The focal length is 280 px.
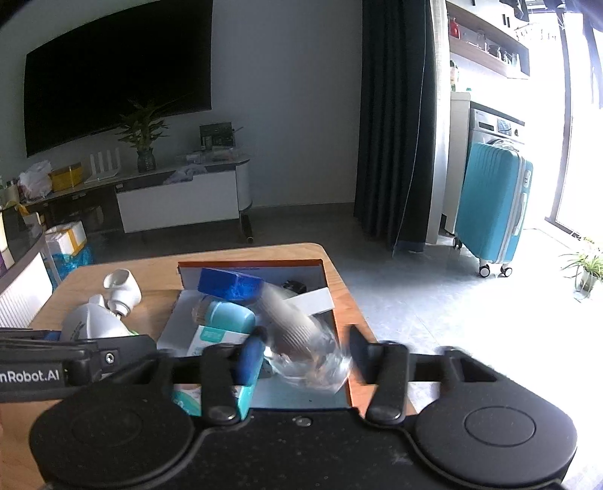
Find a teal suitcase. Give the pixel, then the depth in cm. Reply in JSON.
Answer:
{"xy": [494, 207], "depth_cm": 102.8}

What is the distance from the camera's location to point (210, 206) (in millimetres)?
1226

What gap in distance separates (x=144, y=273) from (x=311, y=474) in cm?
52.7

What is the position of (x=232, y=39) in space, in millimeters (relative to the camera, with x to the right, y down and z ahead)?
(-411, -1293, 1176)

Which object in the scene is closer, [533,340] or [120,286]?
[120,286]

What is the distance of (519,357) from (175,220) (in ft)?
5.024

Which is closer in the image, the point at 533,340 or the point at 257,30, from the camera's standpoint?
the point at 533,340

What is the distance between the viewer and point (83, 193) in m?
1.110

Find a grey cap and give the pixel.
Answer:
(302, 339)

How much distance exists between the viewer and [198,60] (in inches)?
46.08

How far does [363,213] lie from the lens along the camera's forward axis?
159.1cm

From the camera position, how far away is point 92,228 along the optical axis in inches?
51.27

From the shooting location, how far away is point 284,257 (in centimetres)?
52.4

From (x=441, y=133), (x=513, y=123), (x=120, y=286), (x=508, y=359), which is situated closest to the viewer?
(x=120, y=286)

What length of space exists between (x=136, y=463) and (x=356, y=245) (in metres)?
1.452

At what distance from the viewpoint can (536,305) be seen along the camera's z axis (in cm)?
96.2

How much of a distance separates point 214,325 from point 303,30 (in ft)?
5.559

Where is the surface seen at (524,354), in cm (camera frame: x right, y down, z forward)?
(78.8, 31.5, 74.1)

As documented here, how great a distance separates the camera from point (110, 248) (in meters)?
1.420
